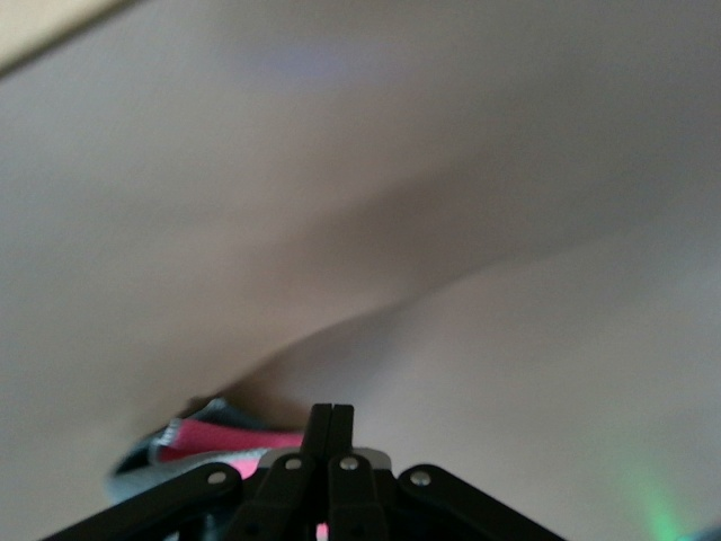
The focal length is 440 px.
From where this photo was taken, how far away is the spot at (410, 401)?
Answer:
28 centimetres.
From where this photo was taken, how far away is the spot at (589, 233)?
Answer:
22 centimetres.
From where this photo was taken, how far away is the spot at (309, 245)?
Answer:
21 centimetres.
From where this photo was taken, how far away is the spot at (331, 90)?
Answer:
17 centimetres.
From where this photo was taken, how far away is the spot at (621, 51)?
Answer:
18 centimetres.
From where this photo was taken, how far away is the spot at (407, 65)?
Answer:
17 centimetres.
